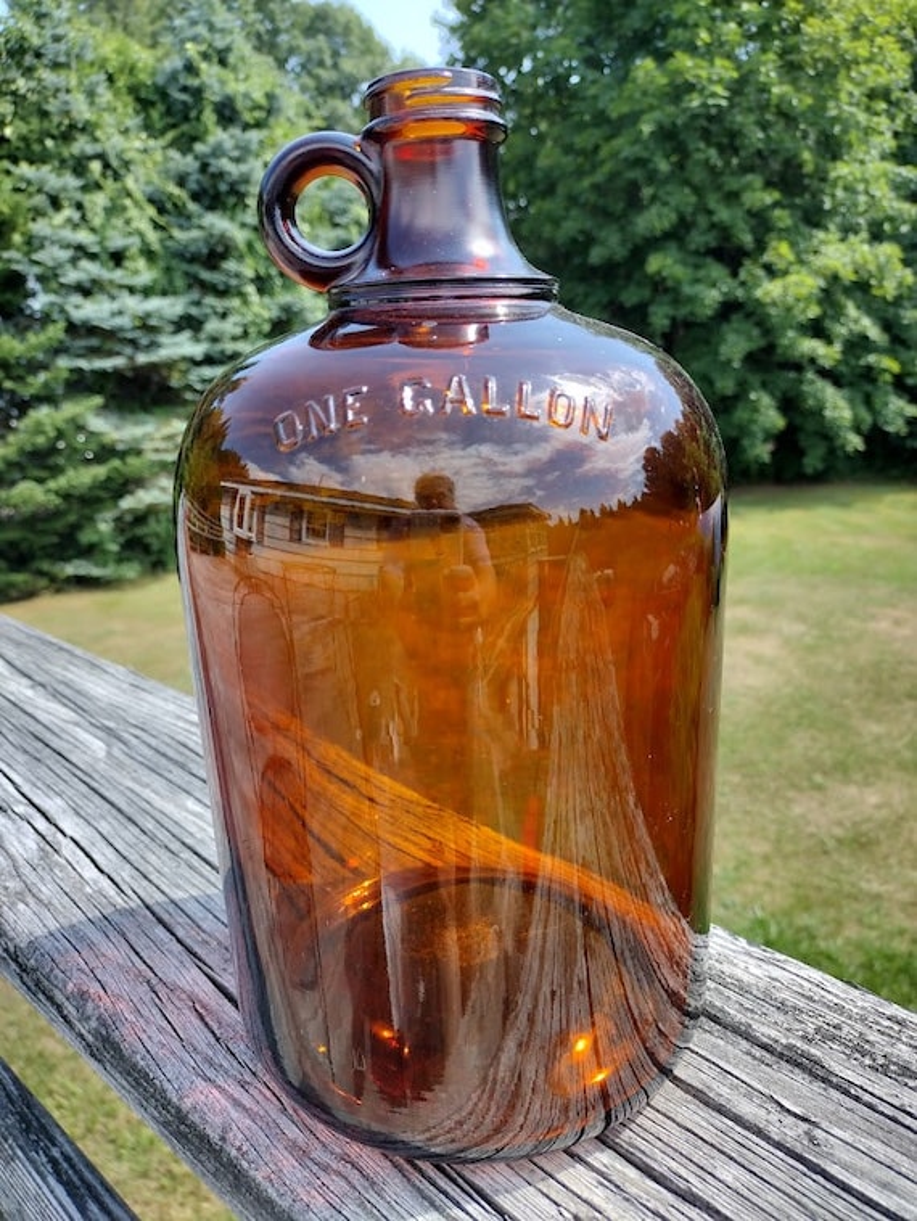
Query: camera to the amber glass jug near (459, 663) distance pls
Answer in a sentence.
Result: It's roughly 42.1 cm from the lens.
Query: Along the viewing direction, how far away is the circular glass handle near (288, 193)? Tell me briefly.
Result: Approximately 46.1 cm.
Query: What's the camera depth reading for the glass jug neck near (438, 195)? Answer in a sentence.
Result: It's roughly 42.9 cm from the lens.
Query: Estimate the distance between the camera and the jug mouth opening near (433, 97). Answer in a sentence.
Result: Its depth is about 42.6 cm.
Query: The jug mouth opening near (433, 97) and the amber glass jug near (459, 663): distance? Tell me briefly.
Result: 15.6 cm or so.
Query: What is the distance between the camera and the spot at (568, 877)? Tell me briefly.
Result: Depth: 43.4 cm.
